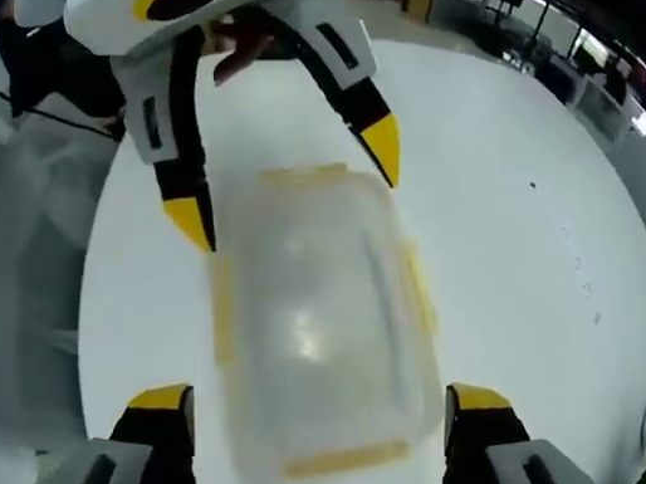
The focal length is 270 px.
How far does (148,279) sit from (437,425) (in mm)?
282

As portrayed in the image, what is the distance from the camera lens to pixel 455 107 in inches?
14.36

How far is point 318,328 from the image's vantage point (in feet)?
0.642

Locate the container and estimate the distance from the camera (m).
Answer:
[321,318], 0.200 m

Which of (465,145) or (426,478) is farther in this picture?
(465,145)

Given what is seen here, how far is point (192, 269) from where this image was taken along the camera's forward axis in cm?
21.5

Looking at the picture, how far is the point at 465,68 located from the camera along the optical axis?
18.99 inches

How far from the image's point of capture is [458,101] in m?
0.379

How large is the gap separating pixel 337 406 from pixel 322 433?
24mm

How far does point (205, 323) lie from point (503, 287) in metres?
0.275

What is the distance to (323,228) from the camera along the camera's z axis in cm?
23.9

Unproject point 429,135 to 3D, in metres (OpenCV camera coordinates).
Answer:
(0.141, -0.145, 0.316)

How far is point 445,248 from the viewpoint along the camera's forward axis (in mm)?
233

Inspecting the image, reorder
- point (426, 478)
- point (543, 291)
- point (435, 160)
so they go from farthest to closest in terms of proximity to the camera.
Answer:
1. point (435, 160)
2. point (543, 291)
3. point (426, 478)

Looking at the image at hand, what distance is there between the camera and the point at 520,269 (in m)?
0.226

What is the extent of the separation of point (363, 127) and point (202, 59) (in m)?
0.563

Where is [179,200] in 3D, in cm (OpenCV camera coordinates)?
(-7.8, -2.4, 12.9)

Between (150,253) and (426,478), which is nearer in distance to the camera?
(426,478)
